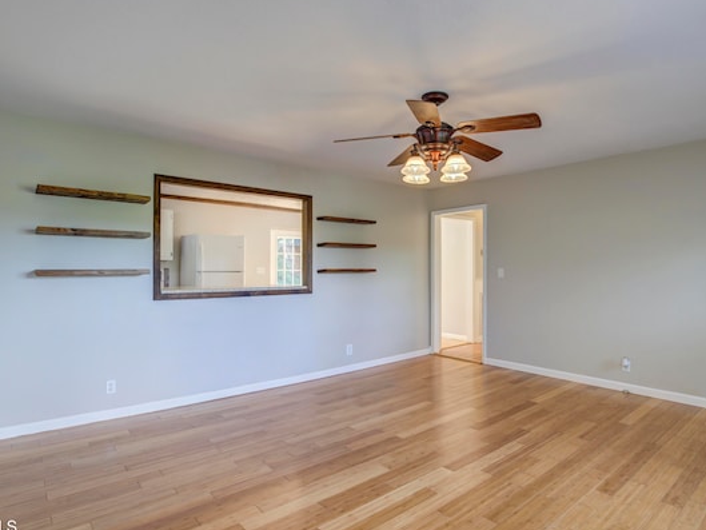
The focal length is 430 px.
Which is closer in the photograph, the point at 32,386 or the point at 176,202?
the point at 32,386

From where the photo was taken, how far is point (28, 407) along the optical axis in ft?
11.2

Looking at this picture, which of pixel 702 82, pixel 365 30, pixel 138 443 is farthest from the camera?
pixel 138 443

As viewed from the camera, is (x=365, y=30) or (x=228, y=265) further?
(x=228, y=265)

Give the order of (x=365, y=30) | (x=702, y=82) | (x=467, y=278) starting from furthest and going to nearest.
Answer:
(x=467, y=278) > (x=702, y=82) > (x=365, y=30)

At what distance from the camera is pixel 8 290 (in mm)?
3366

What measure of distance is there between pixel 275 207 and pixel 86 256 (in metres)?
4.04

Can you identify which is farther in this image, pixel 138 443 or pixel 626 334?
pixel 626 334

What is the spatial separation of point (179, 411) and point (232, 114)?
8.66 feet

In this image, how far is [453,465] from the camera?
2752 mm

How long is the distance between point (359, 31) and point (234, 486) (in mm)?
2633

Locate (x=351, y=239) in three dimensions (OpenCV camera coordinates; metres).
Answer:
(-0.01, -0.32, 5.44)

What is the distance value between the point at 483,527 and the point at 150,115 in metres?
3.56

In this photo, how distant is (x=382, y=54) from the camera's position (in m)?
2.34

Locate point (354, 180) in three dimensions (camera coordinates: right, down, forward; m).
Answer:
(0.03, -1.07, 5.43)

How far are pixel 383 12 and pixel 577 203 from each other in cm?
365

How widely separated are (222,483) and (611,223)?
434 centimetres

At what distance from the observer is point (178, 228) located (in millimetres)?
6641

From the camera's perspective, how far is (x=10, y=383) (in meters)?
3.36

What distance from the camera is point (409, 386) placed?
4.61 meters

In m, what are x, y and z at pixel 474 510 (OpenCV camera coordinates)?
(0.65, 1.31, 2.24)

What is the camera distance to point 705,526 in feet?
6.79

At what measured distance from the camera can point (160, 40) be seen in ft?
7.49
